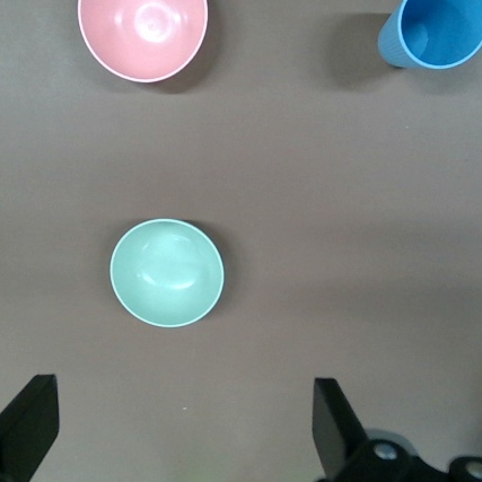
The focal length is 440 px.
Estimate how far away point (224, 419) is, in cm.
62.0
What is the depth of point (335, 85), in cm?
50.9
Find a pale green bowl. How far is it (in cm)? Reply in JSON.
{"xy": [166, 266], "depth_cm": 56.9}
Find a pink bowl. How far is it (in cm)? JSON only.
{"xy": [141, 3], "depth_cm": 49.1}
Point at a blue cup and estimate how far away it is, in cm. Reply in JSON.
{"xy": [439, 26], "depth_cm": 46.2}
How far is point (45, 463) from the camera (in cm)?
65.4
